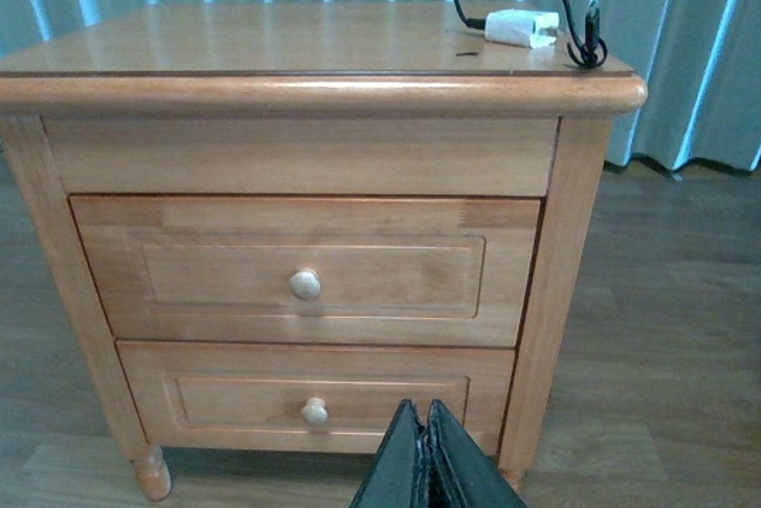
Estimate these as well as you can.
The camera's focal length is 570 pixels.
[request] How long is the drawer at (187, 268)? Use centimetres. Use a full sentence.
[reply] The maximum extent of the drawer at (187, 268) is roughly 36.8 centimetres.
